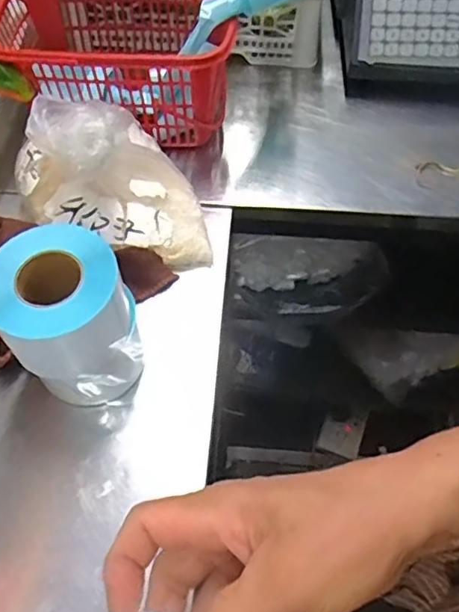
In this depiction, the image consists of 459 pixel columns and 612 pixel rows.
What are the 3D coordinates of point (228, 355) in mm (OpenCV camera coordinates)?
(-1, 79, 932)

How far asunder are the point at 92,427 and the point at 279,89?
1.400 ft

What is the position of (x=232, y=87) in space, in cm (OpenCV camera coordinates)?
(0.3, -24.7, 64.2)

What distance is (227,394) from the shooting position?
981 mm

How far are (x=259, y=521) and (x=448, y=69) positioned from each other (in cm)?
55.8

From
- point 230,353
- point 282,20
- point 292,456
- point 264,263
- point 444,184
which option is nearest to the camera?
point 444,184

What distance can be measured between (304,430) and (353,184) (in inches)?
25.34

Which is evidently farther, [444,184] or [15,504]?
[444,184]

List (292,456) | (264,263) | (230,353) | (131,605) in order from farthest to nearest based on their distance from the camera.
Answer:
(292,456) > (230,353) > (264,263) > (131,605)

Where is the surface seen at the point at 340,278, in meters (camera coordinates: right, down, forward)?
(0.141, -0.035, 0.734)

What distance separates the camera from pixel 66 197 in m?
0.492

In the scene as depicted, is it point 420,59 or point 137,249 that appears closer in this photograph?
point 137,249

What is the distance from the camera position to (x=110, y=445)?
0.428m

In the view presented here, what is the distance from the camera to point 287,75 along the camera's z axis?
65.5 cm

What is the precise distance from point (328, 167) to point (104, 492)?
0.365 metres

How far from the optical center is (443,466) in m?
0.246

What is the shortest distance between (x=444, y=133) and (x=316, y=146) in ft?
0.501

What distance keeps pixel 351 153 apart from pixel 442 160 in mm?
94

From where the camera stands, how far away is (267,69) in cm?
67.5

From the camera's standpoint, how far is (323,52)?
680mm

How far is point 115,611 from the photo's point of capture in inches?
9.33

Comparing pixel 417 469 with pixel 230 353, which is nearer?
pixel 417 469

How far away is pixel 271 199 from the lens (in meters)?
0.549
